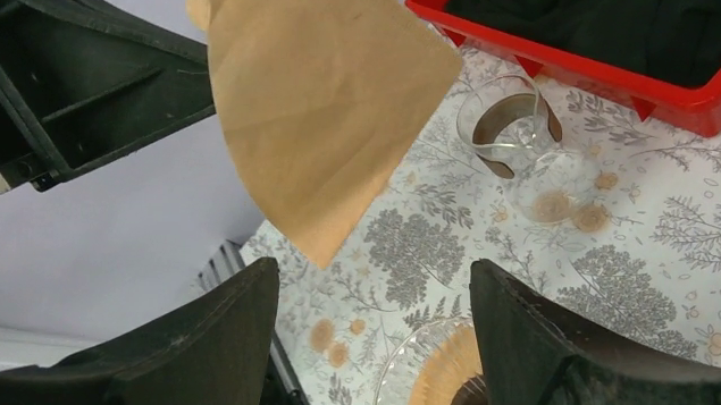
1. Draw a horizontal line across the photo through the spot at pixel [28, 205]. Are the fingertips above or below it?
Below
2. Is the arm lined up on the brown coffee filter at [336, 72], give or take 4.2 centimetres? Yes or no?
Yes
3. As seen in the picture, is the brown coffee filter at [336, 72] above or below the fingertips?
Above
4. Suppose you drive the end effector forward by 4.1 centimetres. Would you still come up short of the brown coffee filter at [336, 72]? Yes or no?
Yes
